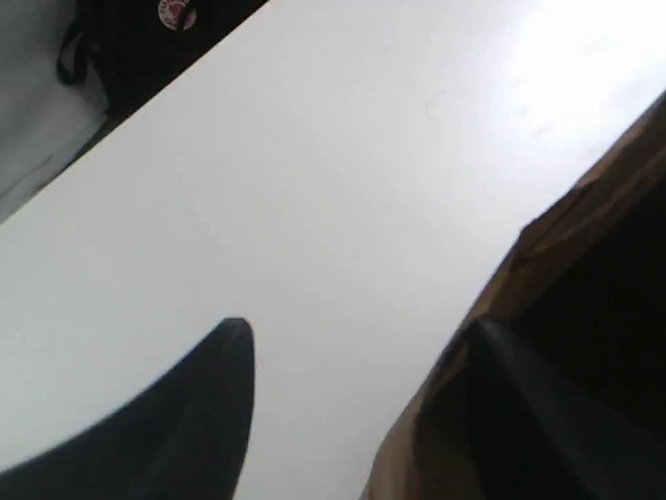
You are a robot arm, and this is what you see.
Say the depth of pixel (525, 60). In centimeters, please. About 49.0 centimeters from the camera.
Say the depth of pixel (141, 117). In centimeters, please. About 47.1 centimeters from the camera.
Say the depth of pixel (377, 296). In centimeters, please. About 41.3 centimeters from the camera.
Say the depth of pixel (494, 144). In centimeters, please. About 45.8 centimeters from the camera.
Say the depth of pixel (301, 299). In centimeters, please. About 41.2 centimeters from the camera.
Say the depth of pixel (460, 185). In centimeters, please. About 44.5 centimeters from the camera.
